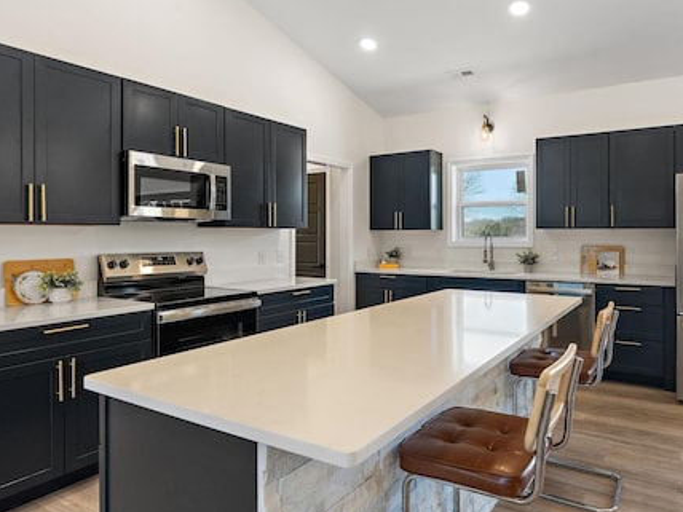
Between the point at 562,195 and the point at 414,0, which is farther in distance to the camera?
the point at 562,195

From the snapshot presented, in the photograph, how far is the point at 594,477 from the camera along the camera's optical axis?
256 centimetres

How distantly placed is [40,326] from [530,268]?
4.07 meters

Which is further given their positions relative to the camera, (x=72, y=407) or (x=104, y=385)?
(x=72, y=407)

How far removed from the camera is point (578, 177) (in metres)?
4.47

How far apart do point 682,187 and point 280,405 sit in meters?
3.63

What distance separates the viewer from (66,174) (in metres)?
3.01

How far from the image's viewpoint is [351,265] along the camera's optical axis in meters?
5.59

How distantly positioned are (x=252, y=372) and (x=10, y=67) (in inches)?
88.6

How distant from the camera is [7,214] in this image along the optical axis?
279 cm

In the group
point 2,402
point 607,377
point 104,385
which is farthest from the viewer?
point 607,377

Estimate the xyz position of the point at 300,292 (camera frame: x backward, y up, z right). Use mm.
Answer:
(-4163, -293, -304)

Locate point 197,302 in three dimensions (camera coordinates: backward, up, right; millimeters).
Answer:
(-3351, -290, -880)

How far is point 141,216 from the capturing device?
3278 millimetres

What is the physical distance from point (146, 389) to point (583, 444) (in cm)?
264

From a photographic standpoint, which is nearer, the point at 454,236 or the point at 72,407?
the point at 72,407

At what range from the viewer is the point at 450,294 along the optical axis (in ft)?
10.1

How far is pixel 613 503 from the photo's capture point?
2275mm

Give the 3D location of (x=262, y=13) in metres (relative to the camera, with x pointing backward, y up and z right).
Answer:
(-4.45, 2.02, -0.64)

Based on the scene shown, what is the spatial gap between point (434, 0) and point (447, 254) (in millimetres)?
2662

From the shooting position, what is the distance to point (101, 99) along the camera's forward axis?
10.3 feet

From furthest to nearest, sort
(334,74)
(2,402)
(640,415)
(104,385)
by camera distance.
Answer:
(334,74) → (640,415) → (2,402) → (104,385)

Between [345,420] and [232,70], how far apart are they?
3.78 meters
